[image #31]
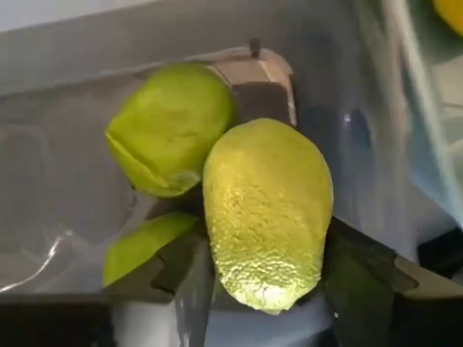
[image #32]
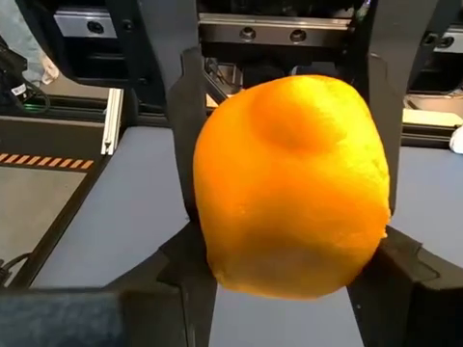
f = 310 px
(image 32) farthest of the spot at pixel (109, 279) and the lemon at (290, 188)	the spot at pixel (109, 279)
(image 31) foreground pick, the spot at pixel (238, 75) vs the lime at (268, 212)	the lime at (268, 212)
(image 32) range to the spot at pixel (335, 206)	0.064 m
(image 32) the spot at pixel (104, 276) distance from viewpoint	0.347 m
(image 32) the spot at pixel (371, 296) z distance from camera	0.075 m
